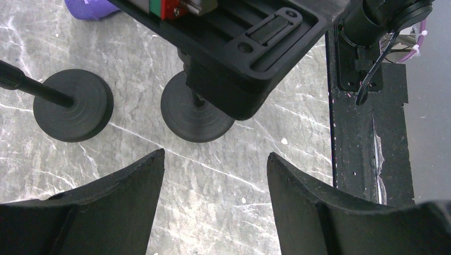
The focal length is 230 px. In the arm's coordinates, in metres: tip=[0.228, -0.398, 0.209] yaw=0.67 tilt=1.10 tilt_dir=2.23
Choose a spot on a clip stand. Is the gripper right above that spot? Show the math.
Clip stand: pixel (72, 105)
Going straight down, the gripper lands at: (218, 167)
Error right in the image ≈ -0.210 m
Error up in the image ≈ 0.083 m
Image right, in the arm's axes = (cos(yaw), sin(yaw)) = (cos(0.67), sin(0.67)) = (0.784, 0.621)
Image up, in the arm's axes = (-sin(yaw), cos(yaw)) = (-0.621, 0.784)
Move = error right · image right + error up · image up = -0.210 · (0.784, 0.621) + 0.083 · (-0.621, 0.784) = (-0.216, -0.065) m
New position = tip + move = (0.228, -0.398) + (-0.216, -0.065) = (0.012, -0.463) m
Length of the move = √((-0.216)² + (-0.065)²) = 0.226 m
Lined up (within 0.02 m)? 0.226 ≥ 0.02, so no
